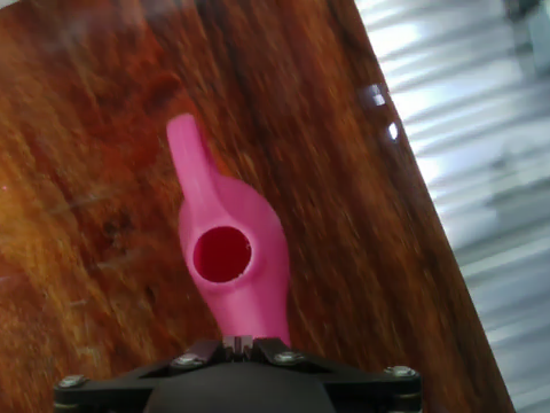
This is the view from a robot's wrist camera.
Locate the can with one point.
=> <233, 258>
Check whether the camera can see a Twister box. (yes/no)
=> No
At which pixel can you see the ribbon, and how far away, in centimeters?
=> This photo doesn't show any ribbon.
